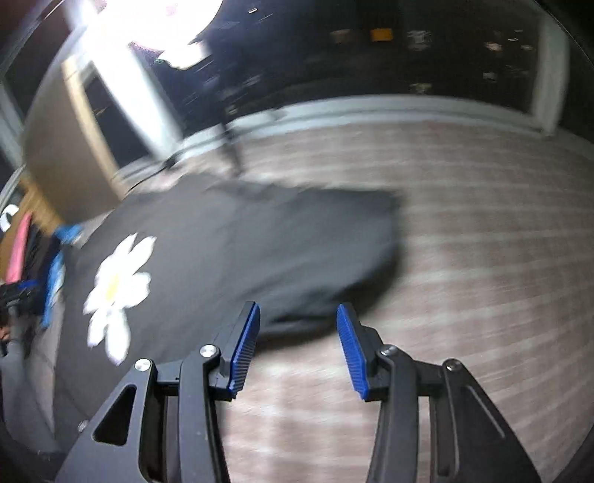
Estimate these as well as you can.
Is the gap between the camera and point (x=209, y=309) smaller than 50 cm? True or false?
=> true
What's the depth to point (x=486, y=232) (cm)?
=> It's 19.0 cm away.
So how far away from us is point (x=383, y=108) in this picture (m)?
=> Close to 0.357 m.
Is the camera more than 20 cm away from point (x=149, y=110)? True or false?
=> true
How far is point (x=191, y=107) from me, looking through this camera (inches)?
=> That's 15.4 in.
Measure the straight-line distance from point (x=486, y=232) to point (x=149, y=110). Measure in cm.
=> About 62.6 cm apart.
